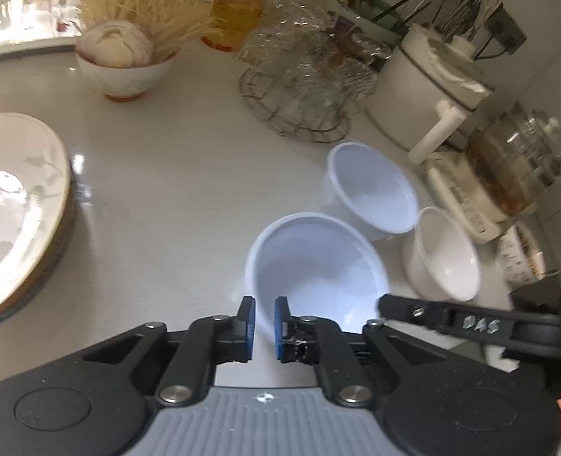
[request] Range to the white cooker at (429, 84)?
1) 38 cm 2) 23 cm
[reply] 1)
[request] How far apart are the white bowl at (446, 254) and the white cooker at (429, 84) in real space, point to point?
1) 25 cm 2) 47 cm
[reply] 1)
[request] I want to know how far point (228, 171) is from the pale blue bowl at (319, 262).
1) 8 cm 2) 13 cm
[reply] 2)
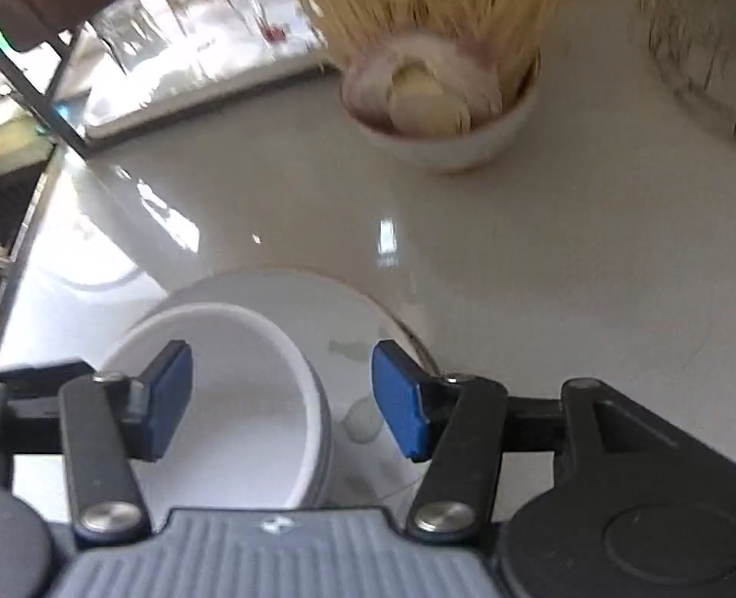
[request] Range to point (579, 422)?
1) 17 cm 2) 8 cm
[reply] 2)
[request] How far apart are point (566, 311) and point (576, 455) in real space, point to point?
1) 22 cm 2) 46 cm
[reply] 1)
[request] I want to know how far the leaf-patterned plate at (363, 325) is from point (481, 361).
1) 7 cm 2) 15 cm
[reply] 1)
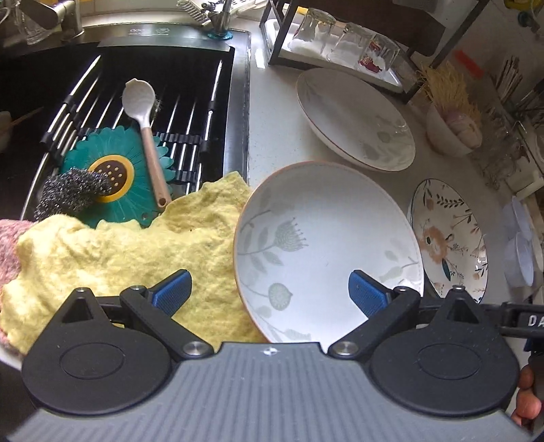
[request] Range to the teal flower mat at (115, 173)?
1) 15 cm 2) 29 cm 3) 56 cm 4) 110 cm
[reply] 2)
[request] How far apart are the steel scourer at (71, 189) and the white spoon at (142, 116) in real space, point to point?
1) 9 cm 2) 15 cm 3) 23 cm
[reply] 2)
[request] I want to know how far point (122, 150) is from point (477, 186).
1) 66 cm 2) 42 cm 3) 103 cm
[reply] 1)
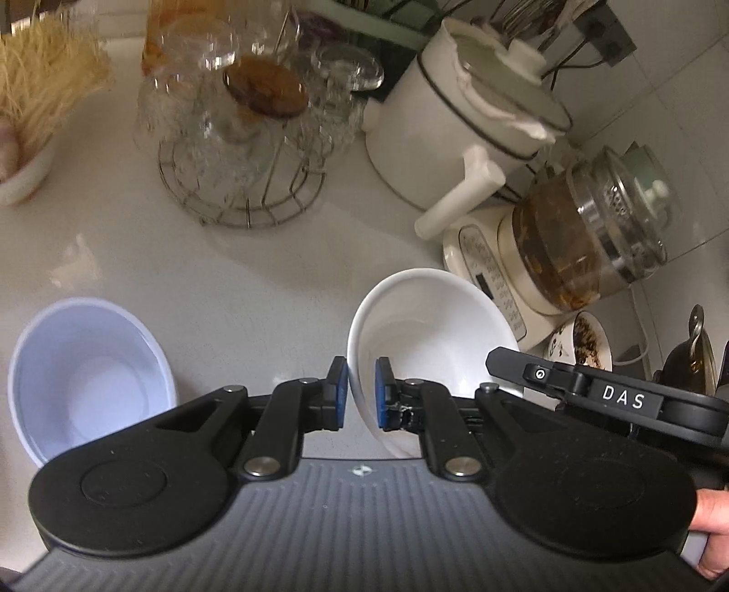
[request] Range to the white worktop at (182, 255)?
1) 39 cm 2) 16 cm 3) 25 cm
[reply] 3)
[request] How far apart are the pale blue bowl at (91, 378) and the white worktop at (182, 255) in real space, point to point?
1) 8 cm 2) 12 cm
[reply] 2)
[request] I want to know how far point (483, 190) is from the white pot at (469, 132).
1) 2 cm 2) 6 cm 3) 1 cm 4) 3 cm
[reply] 2)
